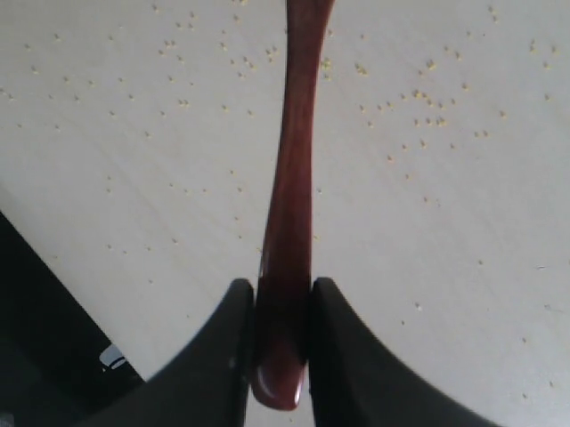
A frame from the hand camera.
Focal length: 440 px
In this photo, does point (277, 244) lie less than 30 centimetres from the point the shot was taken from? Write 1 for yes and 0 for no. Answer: 1
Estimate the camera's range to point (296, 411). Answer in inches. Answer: About 11.4 inches from the camera.
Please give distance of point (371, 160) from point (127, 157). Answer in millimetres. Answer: Approximately 134 millimetres.
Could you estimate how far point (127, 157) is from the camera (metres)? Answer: 0.247 metres or so.
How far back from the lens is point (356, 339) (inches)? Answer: 3.4 inches or so.
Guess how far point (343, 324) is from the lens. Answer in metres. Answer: Maybe 0.092 metres.
